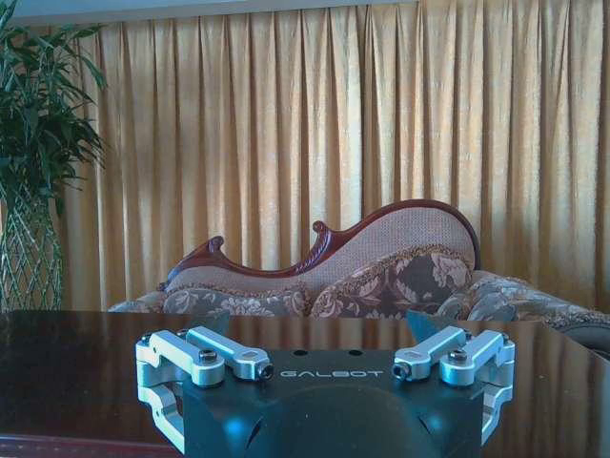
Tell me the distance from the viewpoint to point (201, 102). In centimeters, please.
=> 254.8 cm
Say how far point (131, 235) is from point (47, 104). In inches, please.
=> 38.6 in
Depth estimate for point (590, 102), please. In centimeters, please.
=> 228.6 cm
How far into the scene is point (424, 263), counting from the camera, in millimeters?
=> 1645 mm
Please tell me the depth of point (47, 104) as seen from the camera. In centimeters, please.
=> 198.3 cm
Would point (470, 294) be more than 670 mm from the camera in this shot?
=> yes
